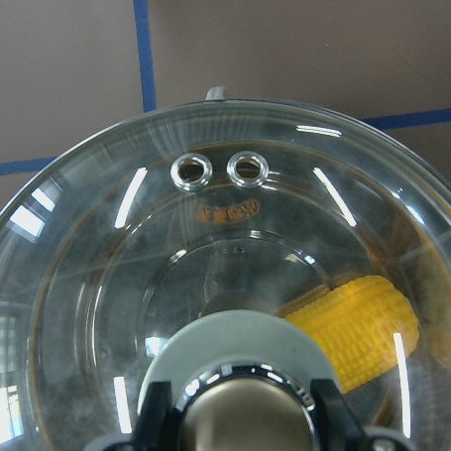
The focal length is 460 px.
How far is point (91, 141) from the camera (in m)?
0.218
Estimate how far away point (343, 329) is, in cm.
23.6
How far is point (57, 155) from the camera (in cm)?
34.9
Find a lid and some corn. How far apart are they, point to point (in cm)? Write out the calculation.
Lid: at (190, 211), depth ≈ 25.9 cm
Corn: at (352, 322), depth ≈ 23.7 cm
Offset across the image ≈ 10.3 cm
Depth offset = 25.9 - 23.7 = 2.2 cm
Total distance = sqrt(offset across the image^2 + depth offset^2) = sqrt(10.3^2 + 2.2^2) = 10.5 cm
